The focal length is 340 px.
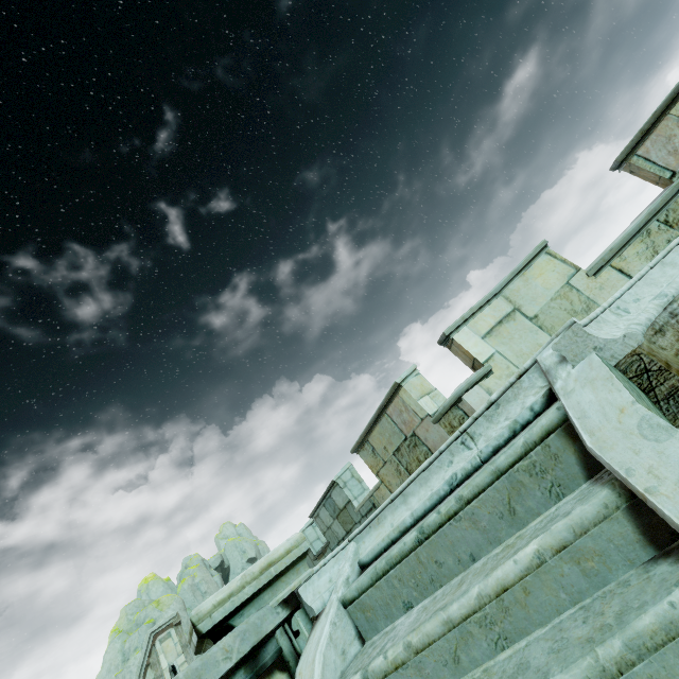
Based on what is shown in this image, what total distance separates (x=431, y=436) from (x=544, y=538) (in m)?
4.08

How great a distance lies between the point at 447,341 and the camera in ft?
18.3

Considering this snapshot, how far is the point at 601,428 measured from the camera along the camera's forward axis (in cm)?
142

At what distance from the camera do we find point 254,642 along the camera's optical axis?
220 centimetres

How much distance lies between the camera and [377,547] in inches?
102

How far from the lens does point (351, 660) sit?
7.10 feet

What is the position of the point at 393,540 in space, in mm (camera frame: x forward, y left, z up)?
(2500, -395, -1480)

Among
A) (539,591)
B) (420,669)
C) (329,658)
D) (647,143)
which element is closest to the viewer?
(539,591)

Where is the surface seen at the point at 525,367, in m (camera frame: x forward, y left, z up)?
(2.01, -1.10, -0.17)

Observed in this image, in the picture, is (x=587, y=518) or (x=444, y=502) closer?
(x=587, y=518)

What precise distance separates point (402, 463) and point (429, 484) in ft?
12.8

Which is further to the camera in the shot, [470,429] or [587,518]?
[470,429]

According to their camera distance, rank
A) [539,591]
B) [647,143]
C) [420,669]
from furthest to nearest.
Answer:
[647,143], [420,669], [539,591]

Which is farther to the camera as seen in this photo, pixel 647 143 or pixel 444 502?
pixel 647 143

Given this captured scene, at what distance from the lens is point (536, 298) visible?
5242 millimetres

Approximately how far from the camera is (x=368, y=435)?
6.60 m

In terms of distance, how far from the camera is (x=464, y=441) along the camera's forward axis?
7.41 ft

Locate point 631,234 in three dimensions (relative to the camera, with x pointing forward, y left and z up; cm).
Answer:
(479, -412, 147)

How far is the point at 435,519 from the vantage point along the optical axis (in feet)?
6.59

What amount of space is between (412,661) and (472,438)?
1.21m

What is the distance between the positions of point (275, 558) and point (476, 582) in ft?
5.29

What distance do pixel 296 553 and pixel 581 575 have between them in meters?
1.99

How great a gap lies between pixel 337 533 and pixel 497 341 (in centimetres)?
634
